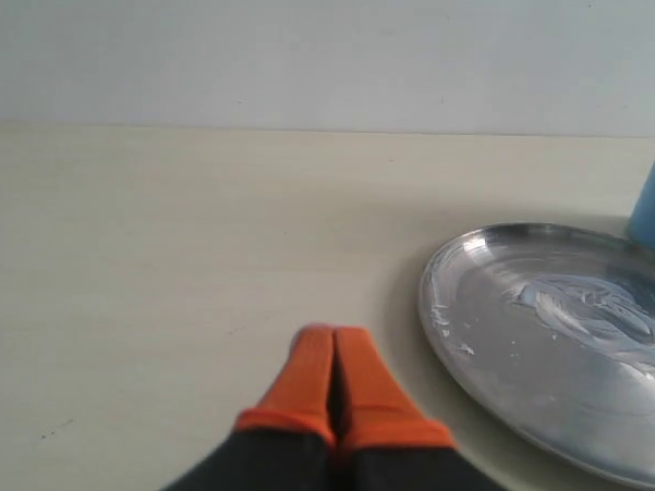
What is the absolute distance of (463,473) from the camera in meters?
0.069

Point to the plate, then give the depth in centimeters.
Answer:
(477,339), 36.5 centimeters

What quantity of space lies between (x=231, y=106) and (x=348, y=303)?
13.66 inches

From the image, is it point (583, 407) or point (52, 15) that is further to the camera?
point (52, 15)

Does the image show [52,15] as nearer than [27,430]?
No

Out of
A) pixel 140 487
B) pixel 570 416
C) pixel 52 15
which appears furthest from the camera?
pixel 52 15

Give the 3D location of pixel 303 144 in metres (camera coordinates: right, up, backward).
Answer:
(-0.028, 0.120, -0.632)

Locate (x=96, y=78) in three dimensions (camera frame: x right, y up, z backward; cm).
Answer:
(-26.0, 18.8, -60.6)

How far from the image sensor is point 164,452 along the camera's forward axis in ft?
0.954

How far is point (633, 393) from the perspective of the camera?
33.8 cm

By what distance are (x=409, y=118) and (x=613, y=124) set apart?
27.8cm

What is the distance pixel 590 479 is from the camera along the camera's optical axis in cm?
29.1

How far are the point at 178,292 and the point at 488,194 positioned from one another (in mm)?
331

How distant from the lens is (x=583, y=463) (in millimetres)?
275

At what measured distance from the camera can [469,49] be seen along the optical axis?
0.631 meters

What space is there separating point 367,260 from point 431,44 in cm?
31.9

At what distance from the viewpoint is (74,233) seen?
452 millimetres

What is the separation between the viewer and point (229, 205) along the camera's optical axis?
0.506 m
